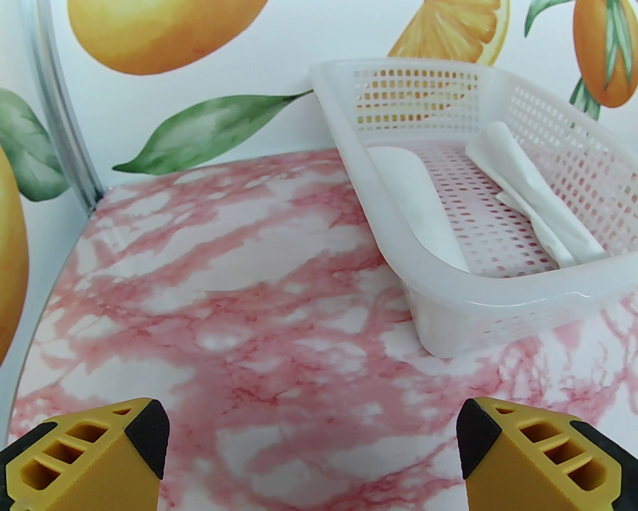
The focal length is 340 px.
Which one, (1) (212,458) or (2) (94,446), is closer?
(2) (94,446)

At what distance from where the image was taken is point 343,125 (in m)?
0.179

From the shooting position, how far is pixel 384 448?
15.0 centimetres

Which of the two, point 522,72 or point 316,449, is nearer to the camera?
point 316,449

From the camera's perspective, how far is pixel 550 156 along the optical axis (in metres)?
0.271

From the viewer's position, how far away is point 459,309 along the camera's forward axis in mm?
91

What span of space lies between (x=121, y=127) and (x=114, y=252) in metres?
0.197

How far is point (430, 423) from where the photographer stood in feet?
0.513

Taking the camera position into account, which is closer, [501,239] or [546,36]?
[501,239]

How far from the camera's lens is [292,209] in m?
0.304

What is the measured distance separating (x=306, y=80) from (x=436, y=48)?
17.3 cm

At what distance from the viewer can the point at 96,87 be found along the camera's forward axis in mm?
321

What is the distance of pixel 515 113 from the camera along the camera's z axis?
0.316 meters

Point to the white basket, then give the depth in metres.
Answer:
(498,299), 0.088 metres

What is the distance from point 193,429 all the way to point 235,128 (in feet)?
1.150

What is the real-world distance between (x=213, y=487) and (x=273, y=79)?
39.9cm

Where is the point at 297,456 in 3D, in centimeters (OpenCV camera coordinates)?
(-0.7, 10.3, 15.1)

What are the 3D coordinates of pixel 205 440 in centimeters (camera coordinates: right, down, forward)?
(-5.8, 10.2, 15.9)
